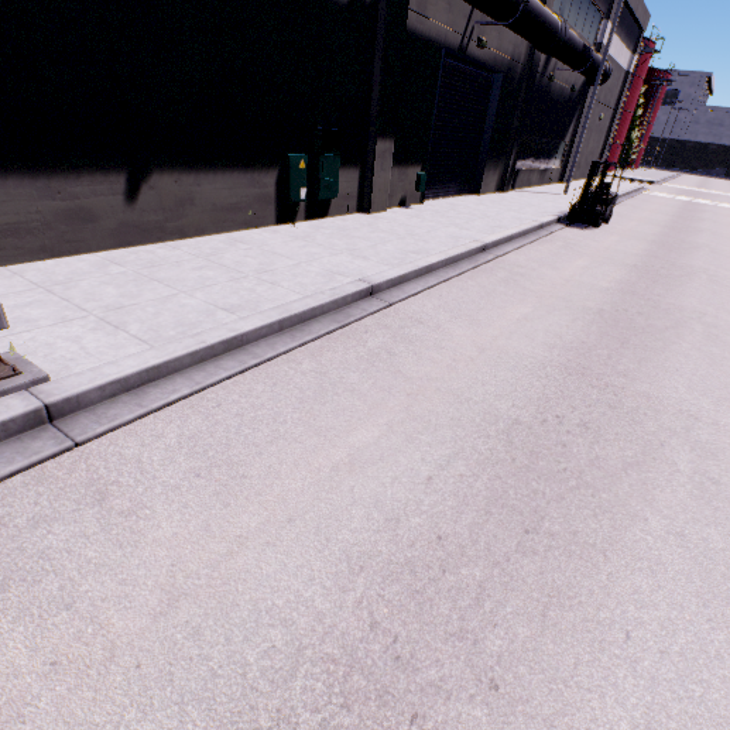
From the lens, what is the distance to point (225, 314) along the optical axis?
6145mm

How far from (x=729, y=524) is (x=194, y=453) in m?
4.78

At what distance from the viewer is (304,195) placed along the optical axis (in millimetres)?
11066

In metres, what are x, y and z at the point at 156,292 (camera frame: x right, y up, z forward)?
(-2.93, 1.00, 6.57)

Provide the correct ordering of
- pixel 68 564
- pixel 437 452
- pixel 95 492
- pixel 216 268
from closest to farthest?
pixel 68 564 < pixel 95 492 < pixel 437 452 < pixel 216 268

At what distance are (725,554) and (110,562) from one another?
4.65 metres

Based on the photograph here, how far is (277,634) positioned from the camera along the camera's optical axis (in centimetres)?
268

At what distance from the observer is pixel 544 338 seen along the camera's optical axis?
23.4 feet

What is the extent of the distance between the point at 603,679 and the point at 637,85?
202 ft

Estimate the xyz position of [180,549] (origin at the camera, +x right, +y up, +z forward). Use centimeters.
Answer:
(-129, -130, 317)

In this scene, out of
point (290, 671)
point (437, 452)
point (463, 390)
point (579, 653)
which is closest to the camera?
point (290, 671)

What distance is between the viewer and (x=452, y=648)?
8.76ft

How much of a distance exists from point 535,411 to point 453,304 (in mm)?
3398

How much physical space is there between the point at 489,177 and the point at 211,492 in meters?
20.1

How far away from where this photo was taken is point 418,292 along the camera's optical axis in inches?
331

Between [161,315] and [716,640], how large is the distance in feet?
20.7

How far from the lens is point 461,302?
8218 mm

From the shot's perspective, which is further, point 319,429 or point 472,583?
point 319,429

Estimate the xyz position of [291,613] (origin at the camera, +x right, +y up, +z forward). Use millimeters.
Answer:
(-460, -1572, 2807)

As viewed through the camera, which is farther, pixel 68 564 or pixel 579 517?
pixel 579 517

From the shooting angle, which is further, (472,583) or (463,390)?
(463,390)

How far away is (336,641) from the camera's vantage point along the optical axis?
267 cm

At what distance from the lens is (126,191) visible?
7.96 metres
